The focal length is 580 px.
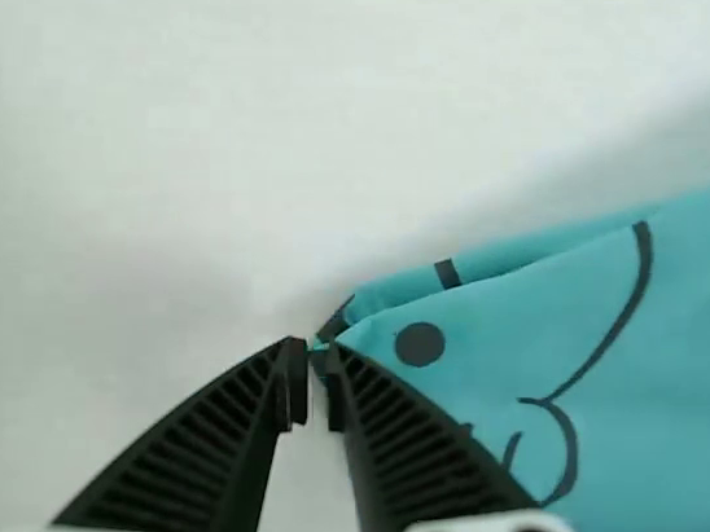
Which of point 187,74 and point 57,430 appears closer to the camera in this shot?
point 187,74

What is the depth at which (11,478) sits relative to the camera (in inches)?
6.82

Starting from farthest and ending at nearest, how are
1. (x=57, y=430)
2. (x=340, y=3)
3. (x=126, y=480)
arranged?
(x=57, y=430)
(x=340, y=3)
(x=126, y=480)

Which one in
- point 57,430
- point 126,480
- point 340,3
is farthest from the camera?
point 57,430

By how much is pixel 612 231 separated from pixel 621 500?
7.2 cm

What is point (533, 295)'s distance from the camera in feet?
0.465

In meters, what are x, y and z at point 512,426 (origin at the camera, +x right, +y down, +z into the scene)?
(0.041, 0.042, 0.153)

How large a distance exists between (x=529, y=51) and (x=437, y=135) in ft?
0.090

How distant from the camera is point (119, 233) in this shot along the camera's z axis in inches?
5.92

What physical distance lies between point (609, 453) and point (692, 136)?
0.082m

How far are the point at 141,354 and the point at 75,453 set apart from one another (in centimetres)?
4.0

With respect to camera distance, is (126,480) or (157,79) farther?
(157,79)

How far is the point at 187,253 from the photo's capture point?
152 mm

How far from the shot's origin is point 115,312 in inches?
6.18

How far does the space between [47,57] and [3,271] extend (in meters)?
0.057

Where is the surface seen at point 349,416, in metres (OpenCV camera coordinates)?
(-0.001, 0.027, 0.106)

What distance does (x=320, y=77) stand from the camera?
5.46 inches

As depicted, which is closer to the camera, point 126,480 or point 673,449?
point 126,480

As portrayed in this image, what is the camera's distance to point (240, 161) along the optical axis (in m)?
0.145

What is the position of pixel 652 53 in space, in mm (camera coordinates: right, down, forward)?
(68, -48, 137)

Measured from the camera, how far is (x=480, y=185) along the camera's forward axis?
146mm

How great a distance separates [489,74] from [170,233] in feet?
0.288

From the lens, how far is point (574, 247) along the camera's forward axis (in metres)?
0.140
